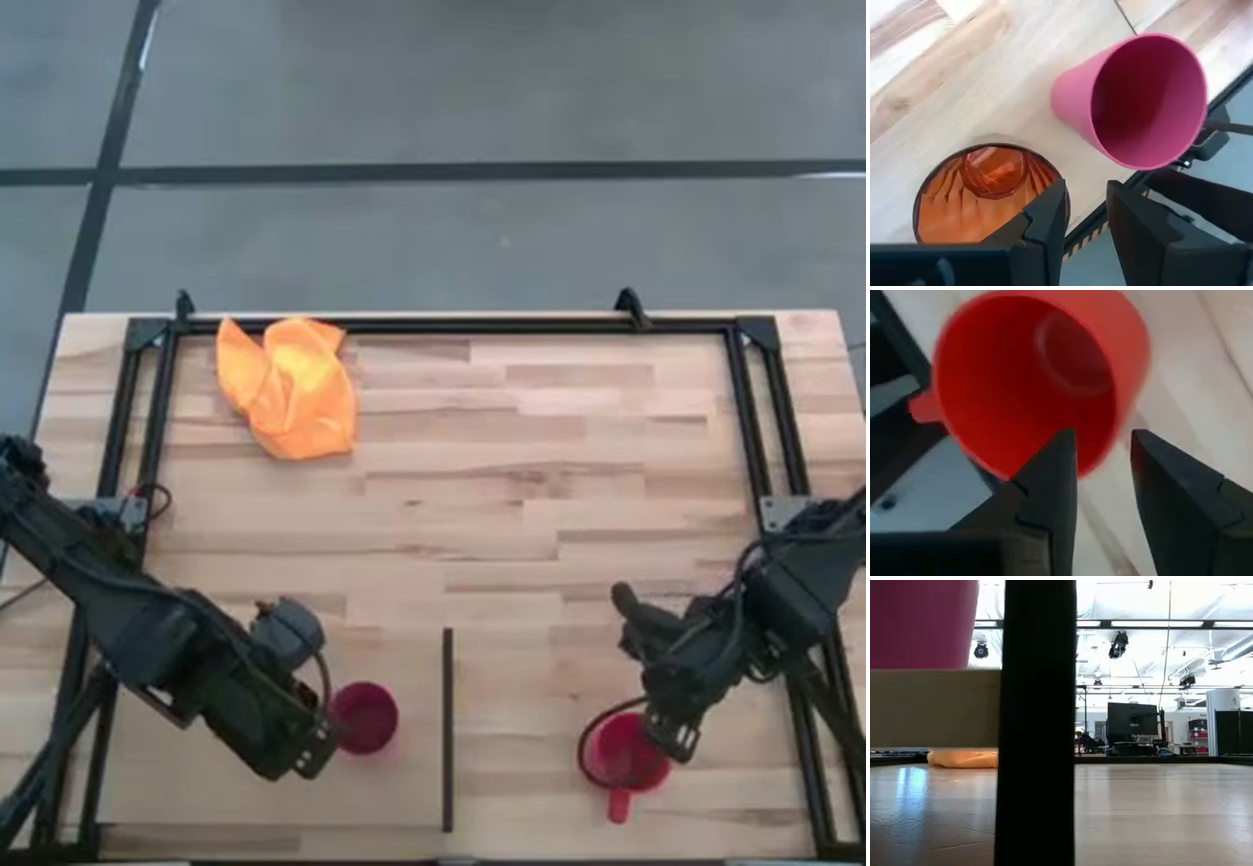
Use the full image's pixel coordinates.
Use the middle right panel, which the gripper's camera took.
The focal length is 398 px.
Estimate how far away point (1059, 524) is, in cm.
6.3
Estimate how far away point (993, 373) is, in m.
0.204
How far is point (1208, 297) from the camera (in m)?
0.213
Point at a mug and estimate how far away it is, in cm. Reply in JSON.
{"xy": [1042, 372], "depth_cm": 24.7}
